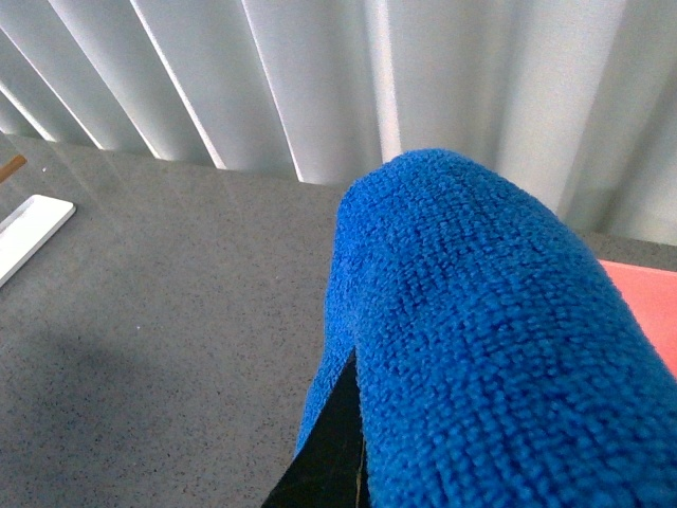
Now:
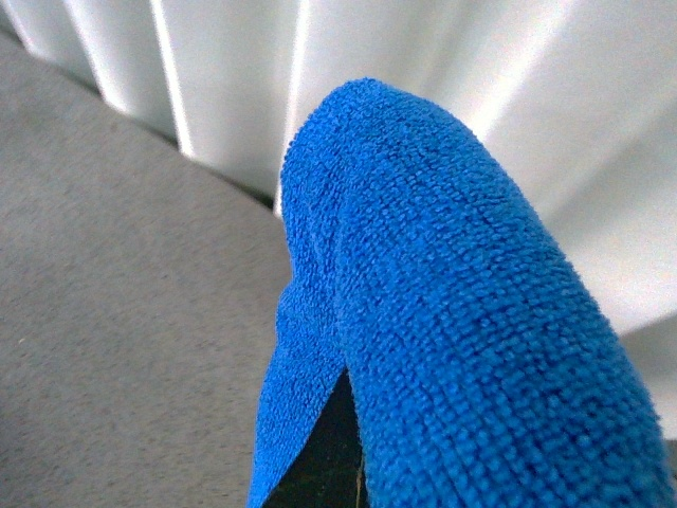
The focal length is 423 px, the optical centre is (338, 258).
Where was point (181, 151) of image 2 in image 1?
[217, 168]
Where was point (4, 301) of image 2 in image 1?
[116, 298]
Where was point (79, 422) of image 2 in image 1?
[184, 359]
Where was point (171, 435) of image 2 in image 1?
[255, 349]
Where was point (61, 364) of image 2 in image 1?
[163, 325]
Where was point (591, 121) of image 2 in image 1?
out of view
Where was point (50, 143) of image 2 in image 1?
[125, 195]
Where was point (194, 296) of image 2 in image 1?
[249, 254]
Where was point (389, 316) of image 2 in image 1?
moved
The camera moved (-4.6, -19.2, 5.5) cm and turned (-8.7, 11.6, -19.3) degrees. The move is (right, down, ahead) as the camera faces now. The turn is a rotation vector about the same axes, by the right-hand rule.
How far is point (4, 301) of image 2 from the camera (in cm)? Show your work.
In image 1: (116, 298)
Lens distortion: small
Without the rotation = (116, 298) rotated by (8.7, -11.6, 19.3) degrees = (0, 132)
Parallax in y = 132 − 301 = -169 px
Pixels from centre = 132 − 258 = -126 px
Depth = (focal length × move down − pixels from centre × move ahead) / parallax = (423 × (-19.2) − (-126) × 5.5) / (-169) = (-8121.6 − (-693)) / (-169) = -7428.6 / (-169) = 44.0 cm
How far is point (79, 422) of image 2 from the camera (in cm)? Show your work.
In image 1: (184, 359)
Lens distortion: small
Without the rotation = (184, 359) rotated by (8.7, -11.6, 19.3) degrees = (66, 225)
Parallax in y = 225 − 422 = -197 px
Pixels from centre = 225 − 258 = -33 px
Depth = (focal length × move down − pixels from centre × move ahead) / parallax = (423 × (-19.2) − (-33) × 5.5) / (-197) = (-8121.6 − (-181.5)) / (-197) = -7940.1 / (-197) = 40.3 cm
